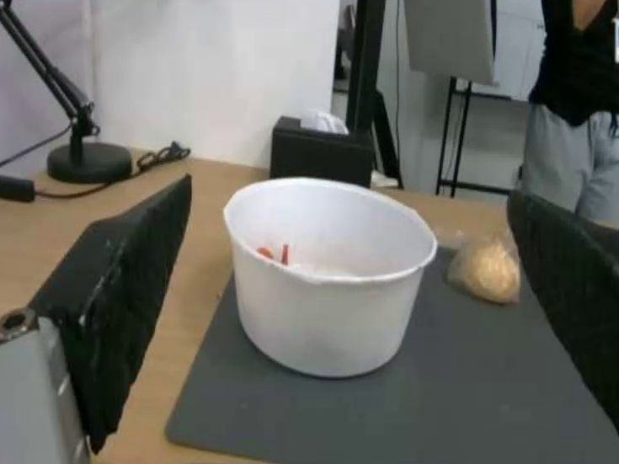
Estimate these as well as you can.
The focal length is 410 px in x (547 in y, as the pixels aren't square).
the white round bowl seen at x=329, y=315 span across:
183 mm.
